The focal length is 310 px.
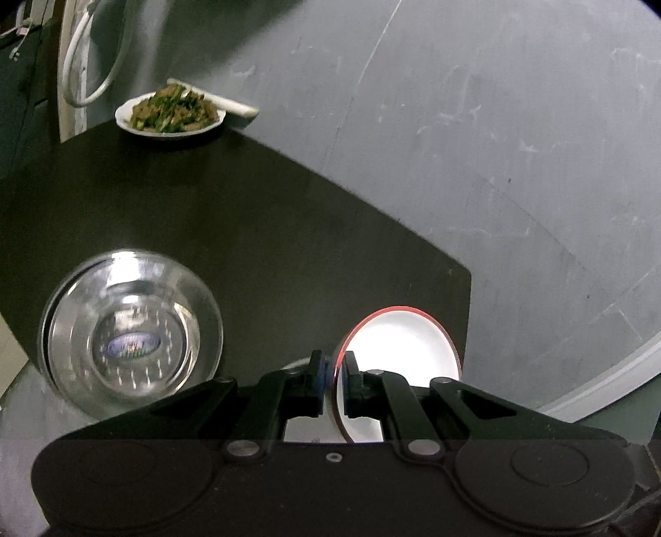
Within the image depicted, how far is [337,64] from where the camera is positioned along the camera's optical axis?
1.244 feet

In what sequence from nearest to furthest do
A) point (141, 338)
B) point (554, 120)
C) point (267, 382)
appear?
point (267, 382), point (141, 338), point (554, 120)

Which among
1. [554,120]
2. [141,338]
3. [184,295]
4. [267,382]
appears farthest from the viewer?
[554,120]

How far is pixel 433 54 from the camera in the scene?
1.056 ft

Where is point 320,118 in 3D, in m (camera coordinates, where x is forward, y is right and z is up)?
(0.446, -0.018, 0.256)

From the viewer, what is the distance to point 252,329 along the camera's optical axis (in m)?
0.285

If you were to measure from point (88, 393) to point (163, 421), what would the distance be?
0.602 ft

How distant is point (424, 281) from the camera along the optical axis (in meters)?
0.433

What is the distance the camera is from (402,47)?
1.087 ft

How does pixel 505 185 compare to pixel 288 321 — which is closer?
pixel 288 321

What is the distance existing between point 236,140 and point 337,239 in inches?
10.51

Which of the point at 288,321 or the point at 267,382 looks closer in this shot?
the point at 267,382

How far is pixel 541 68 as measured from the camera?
267 mm

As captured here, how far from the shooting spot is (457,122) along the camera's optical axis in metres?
0.373

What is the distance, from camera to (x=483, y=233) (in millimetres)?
459

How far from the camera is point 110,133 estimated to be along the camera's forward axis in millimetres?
374

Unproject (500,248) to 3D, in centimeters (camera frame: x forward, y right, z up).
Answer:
(45.9, 28.3, 5.0)

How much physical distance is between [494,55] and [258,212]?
0.393 m

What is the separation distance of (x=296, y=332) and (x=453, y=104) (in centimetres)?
36.8

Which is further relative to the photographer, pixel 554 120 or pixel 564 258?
pixel 564 258

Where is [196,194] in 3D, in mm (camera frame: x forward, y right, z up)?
(366, -179, 109)

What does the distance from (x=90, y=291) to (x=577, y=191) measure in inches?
24.48

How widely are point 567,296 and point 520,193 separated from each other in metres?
0.229
